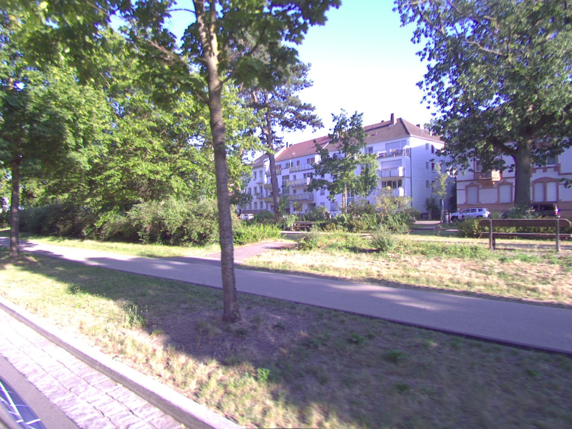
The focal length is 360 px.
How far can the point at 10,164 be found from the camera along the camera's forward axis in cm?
1134

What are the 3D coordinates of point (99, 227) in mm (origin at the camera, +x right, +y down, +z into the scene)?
(-9269, 604, 17724)

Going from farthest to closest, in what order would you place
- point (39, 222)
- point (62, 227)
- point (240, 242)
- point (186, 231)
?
point (39, 222)
point (62, 227)
point (186, 231)
point (240, 242)

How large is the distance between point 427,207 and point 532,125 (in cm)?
2618

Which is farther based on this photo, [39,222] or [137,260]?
[39,222]

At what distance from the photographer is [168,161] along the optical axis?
20490mm

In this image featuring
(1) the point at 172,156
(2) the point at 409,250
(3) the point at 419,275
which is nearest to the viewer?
(3) the point at 419,275

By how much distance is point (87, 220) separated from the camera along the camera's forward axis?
2053cm

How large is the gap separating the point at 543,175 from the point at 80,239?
145ft

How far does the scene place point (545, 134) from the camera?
84.0ft

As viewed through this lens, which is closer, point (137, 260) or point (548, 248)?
point (548, 248)

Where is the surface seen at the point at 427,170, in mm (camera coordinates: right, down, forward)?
(21571, -6553, 54226)

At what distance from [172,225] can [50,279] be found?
20.3 feet

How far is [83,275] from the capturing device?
29.2 ft

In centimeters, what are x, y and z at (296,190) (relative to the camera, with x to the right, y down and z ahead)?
(200, -442, 6806)

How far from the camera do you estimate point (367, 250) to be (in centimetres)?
1040

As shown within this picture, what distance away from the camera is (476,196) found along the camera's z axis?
43.5 meters

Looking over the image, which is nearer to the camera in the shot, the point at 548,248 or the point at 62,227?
the point at 548,248

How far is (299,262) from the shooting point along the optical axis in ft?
30.3

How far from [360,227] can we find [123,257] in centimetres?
1714

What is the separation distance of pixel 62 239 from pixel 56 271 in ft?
52.2

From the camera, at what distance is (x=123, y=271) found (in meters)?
8.75

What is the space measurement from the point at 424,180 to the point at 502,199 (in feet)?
43.6
